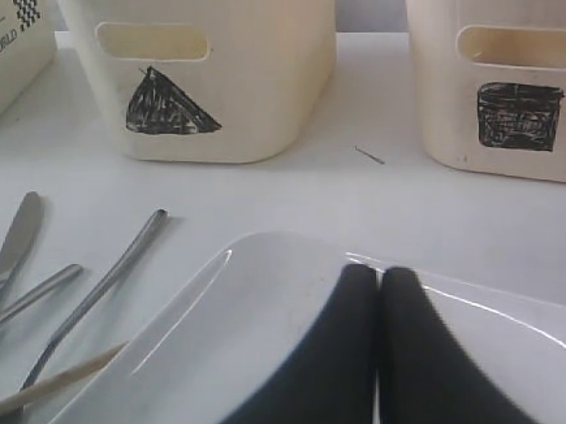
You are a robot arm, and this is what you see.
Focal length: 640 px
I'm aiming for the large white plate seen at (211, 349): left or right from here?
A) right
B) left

B

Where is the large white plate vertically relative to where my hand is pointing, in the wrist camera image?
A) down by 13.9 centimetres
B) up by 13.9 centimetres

A

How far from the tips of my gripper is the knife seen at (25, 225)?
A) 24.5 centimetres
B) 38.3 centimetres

B

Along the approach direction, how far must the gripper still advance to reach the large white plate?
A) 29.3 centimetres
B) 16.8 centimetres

B

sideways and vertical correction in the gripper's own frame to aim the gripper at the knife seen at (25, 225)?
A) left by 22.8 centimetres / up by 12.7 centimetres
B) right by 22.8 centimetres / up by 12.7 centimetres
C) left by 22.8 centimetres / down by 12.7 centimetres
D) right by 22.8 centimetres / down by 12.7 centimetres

C

